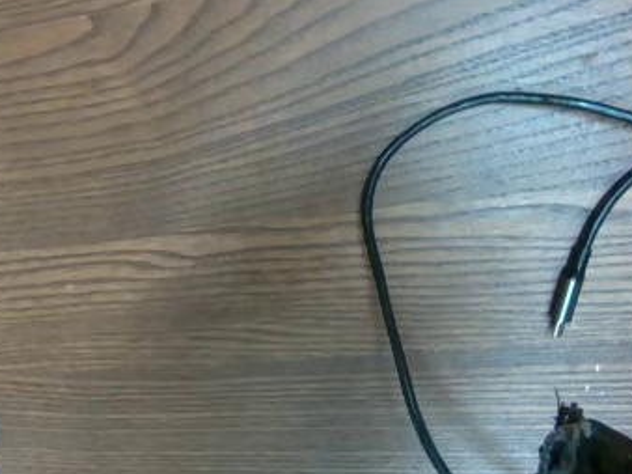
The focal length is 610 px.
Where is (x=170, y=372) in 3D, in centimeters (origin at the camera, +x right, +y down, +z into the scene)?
(-8.0, 7.4, 32.7)

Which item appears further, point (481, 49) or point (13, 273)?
point (13, 273)

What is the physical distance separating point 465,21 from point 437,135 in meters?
0.054

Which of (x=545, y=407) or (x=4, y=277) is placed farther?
(x=4, y=277)

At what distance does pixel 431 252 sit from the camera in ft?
0.984

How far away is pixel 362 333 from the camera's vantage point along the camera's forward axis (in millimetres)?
309

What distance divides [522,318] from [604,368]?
43 millimetres

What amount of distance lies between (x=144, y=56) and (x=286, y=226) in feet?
0.382

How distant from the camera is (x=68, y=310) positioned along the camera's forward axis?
333 mm

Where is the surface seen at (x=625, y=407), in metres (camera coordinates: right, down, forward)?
(0.144, 0.080, 0.294)

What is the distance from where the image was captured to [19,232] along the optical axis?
333mm

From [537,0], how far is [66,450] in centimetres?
34.3

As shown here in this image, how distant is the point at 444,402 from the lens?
306 mm

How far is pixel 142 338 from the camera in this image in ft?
1.073

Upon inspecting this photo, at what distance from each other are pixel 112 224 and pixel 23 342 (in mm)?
91

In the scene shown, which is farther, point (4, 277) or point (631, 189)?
point (4, 277)

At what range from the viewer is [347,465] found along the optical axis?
0.317m

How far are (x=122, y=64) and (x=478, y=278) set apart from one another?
21.3 cm

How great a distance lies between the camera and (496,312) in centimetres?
29.8

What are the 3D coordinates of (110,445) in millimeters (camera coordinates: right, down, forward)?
(-117, 118, 337)

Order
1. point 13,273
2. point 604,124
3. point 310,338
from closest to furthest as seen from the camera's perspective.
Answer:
point 604,124 → point 310,338 → point 13,273

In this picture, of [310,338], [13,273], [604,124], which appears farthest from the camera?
[13,273]

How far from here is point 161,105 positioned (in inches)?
12.32
